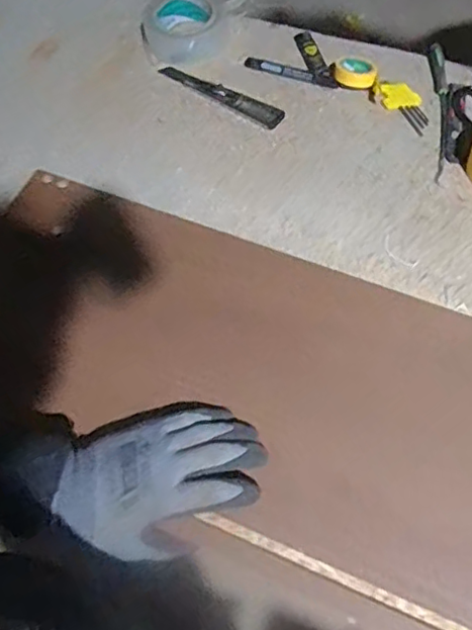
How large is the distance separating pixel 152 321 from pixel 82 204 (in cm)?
18.2

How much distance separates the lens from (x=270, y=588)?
1393 millimetres

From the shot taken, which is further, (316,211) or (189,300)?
(316,211)

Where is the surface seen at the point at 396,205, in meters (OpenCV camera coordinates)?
(0.184, -0.125, 0.687)

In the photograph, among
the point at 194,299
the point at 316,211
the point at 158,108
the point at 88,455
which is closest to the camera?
the point at 88,455

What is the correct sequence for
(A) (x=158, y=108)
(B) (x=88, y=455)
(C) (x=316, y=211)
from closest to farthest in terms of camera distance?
(B) (x=88, y=455) < (C) (x=316, y=211) < (A) (x=158, y=108)

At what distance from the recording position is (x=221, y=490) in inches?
20.64

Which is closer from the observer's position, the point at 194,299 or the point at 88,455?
the point at 88,455

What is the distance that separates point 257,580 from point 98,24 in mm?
1126

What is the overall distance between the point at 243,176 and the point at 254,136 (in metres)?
0.063

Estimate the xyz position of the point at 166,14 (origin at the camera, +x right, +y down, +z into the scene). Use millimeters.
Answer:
(-101, -428, 844)

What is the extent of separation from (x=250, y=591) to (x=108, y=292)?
96.0cm

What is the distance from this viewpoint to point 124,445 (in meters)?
0.541

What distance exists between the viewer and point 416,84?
2.484 ft

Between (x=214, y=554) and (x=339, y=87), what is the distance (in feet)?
3.308

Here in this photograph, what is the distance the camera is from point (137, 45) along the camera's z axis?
854mm

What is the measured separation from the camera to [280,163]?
734 millimetres

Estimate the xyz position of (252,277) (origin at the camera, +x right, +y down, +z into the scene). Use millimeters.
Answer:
(17, -40, 631)

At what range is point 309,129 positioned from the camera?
0.750m

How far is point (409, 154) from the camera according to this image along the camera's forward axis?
0.717 meters

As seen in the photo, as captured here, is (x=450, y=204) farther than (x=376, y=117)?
No

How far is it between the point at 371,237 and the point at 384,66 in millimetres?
261

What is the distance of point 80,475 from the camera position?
0.526 metres
